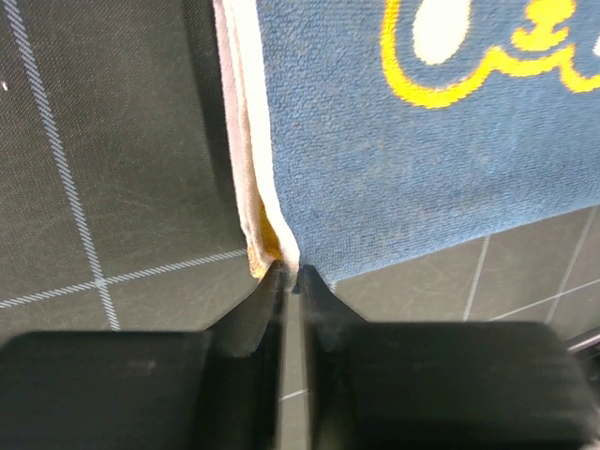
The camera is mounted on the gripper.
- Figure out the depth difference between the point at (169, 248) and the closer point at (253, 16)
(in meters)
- 0.034 metres
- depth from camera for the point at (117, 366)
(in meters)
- 0.032 metres
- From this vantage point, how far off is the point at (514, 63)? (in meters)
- 0.158 metres
